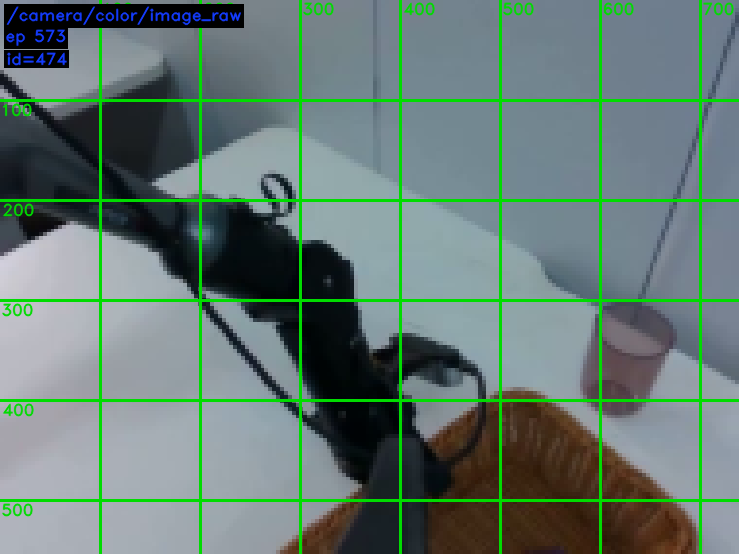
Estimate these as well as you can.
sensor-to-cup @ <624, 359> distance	64cm
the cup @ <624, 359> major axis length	11cm
